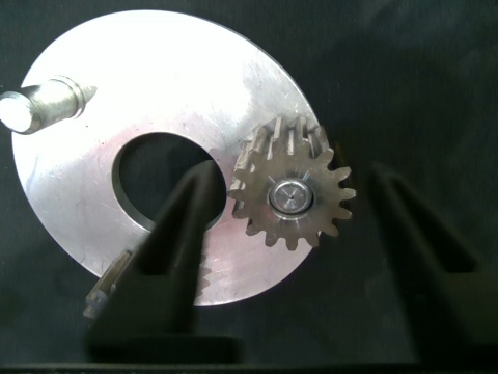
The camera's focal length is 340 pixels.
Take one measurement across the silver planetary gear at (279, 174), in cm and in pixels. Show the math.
Physical span ≈ 4.1 cm
Opposite edges: (254, 135), (319, 234)
Span in pixels = sqrt((319 - 254)^2 + (234 - 135)^2) = 118 px
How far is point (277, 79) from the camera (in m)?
0.126
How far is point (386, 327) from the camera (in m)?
0.181
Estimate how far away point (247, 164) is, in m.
0.104
